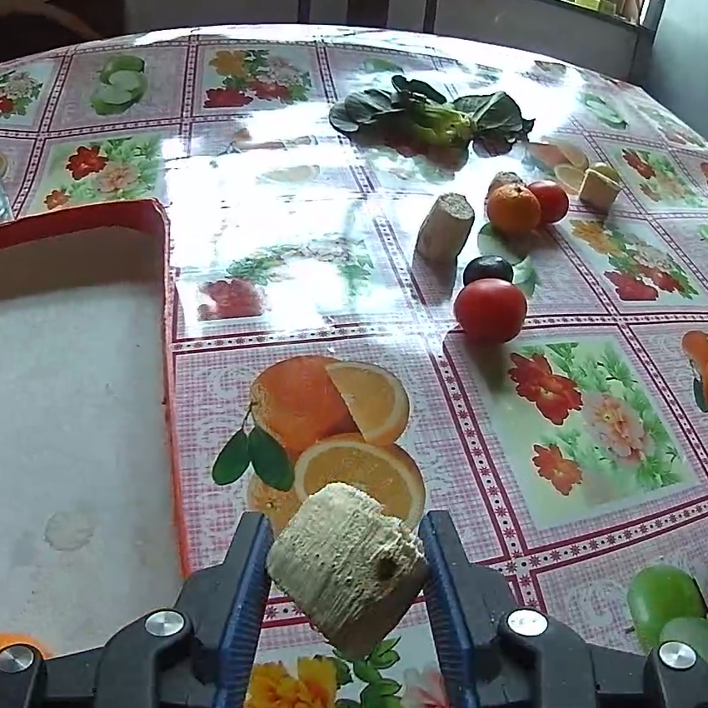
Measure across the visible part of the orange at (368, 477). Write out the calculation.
Real size ≈ 4.9 cm
Edge pixels: (297, 461), (424, 491)
Size in pixels = √((424 - 297)² + (491 - 461)²) = 130 px
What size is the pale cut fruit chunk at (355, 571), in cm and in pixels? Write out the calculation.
Real size ≈ 3.1 cm
Edge pixels: (296, 512), (400, 617)
Size in pixels = √((400 - 296)² + (617 - 512)²) = 148 px
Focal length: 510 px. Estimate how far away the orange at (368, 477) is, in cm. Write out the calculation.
Distance from the camera = focal length · real size / size in pixels = 510 · 4.9 / 130 = 19.2 cm
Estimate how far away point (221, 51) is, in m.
0.396
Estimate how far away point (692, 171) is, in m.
0.425
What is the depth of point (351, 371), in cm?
22.4
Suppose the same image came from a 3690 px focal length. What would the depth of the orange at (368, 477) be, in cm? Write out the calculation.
Distance from the camera = focal length · real size / size in pixels = 3690 · 4.9 / 130 = 139.1 cm
